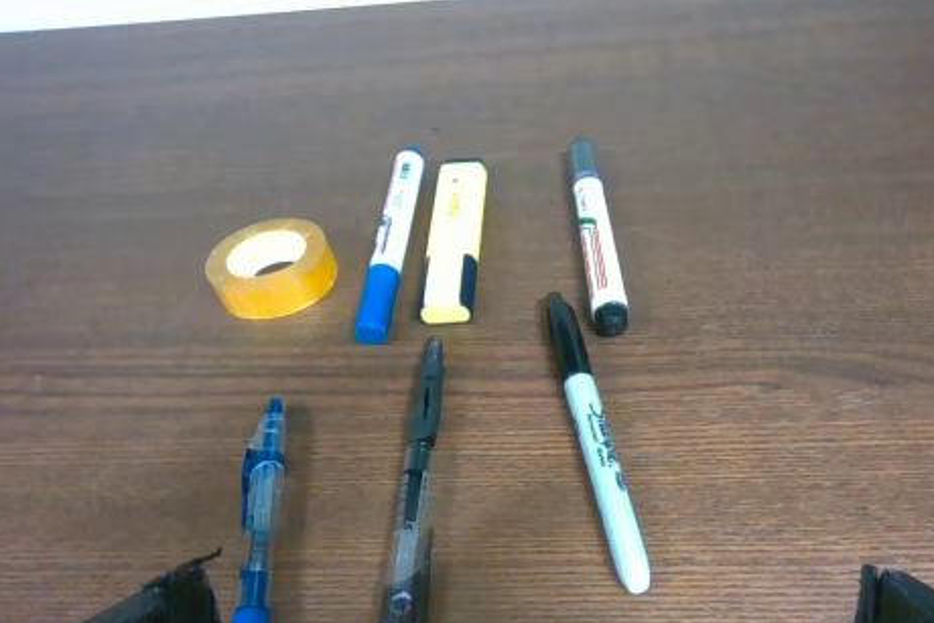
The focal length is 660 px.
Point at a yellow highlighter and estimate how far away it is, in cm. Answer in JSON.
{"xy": [461, 177], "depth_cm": 34.9}
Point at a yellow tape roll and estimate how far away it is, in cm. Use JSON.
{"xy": [258, 293], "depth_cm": 30.2}
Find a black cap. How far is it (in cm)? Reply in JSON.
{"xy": [565, 333], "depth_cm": 28.0}
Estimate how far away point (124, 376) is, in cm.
29.4
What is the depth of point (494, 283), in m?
0.316
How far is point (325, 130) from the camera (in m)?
0.419
